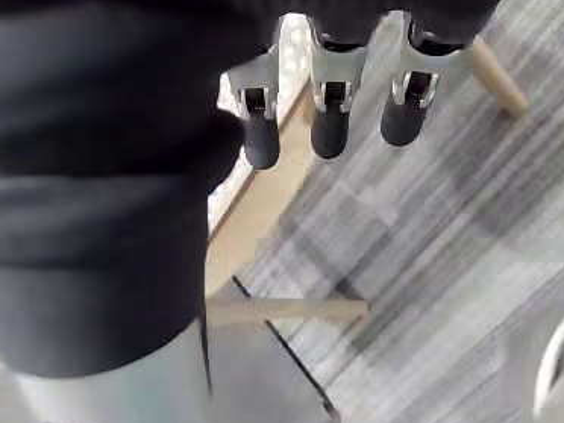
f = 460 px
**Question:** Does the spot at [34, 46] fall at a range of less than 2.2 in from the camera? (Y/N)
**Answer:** Y.

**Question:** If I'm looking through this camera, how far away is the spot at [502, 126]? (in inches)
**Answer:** It's about 23.7 in away.

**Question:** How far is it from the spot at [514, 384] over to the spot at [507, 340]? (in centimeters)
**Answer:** Around 5.7 cm, point to point.

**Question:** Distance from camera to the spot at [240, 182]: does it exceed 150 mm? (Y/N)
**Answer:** Y.

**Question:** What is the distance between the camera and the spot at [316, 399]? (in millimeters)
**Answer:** Its depth is about 712 mm.

